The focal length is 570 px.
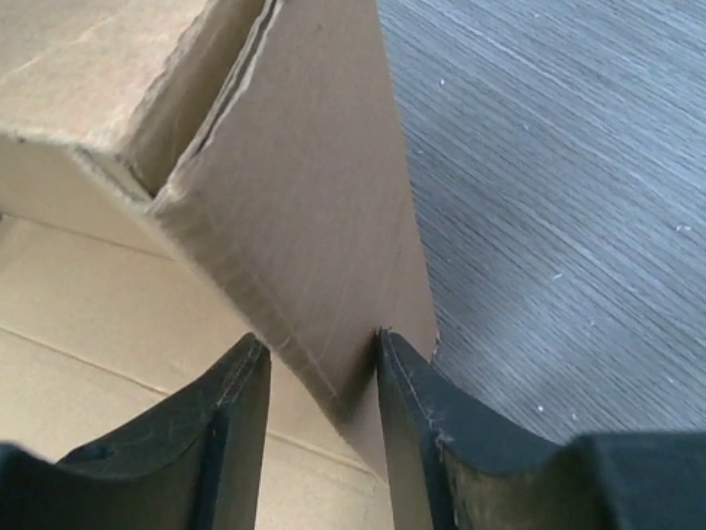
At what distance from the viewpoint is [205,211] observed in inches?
2.94

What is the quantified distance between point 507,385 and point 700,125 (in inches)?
4.94

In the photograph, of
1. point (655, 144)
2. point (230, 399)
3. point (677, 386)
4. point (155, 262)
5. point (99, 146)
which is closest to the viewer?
point (99, 146)

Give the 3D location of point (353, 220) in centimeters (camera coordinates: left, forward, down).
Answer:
(0.0, 12.3, -0.9)

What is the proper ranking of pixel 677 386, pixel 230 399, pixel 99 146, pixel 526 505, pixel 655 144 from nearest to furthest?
1. pixel 526 505
2. pixel 99 146
3. pixel 230 399
4. pixel 677 386
5. pixel 655 144

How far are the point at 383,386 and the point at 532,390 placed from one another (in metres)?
0.112

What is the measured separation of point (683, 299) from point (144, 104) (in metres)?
0.207

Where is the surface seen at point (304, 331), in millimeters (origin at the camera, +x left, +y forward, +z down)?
(9, 110, 13)

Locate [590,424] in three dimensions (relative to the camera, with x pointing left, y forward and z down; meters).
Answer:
(-0.086, 0.209, 0.058)

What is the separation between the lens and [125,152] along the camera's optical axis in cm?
6.7

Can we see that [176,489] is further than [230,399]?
No

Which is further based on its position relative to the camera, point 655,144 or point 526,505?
point 655,144

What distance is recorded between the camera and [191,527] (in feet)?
0.227

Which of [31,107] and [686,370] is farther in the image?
[686,370]

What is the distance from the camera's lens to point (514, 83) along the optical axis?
9.96 inches

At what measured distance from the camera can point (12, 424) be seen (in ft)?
0.891

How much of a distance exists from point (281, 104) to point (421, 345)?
135 mm

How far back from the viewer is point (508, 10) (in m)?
0.263

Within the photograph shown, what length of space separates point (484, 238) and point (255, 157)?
170mm

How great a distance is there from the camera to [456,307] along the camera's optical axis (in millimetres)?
234

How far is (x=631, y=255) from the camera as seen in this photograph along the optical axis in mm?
221

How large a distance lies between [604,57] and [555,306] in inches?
4.30

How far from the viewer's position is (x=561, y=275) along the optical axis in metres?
0.226
